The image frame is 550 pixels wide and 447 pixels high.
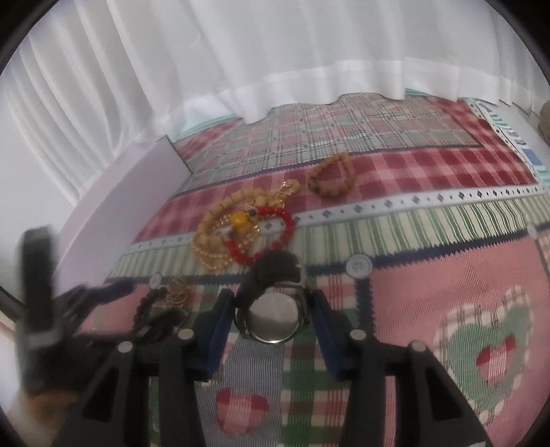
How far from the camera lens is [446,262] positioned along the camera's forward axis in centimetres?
13.6

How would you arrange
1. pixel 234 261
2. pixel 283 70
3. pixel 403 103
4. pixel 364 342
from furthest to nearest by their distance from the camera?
pixel 283 70
pixel 403 103
pixel 234 261
pixel 364 342

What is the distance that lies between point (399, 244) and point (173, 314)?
0.694ft

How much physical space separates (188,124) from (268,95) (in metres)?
0.302

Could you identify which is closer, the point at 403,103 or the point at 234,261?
the point at 234,261

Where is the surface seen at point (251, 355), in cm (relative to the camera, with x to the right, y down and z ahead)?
(-1.7, 9.9, 15.6)

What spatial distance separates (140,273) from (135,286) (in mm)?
22

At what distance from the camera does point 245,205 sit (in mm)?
266

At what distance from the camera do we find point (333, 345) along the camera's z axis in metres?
0.067

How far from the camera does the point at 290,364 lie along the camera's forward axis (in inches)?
5.57

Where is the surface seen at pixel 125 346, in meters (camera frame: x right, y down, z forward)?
(-0.056, 0.042, 0.059)

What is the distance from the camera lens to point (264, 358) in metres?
0.151

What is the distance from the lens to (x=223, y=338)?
8.5 centimetres

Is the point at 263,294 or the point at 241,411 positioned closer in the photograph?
the point at 263,294

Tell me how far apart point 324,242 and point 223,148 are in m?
0.322

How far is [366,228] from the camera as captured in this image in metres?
0.186

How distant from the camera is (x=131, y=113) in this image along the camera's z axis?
1.569 feet

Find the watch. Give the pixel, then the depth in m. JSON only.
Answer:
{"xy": [271, 319], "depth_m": 0.099}

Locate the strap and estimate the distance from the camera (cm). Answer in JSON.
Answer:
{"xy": [275, 266], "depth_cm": 10.6}
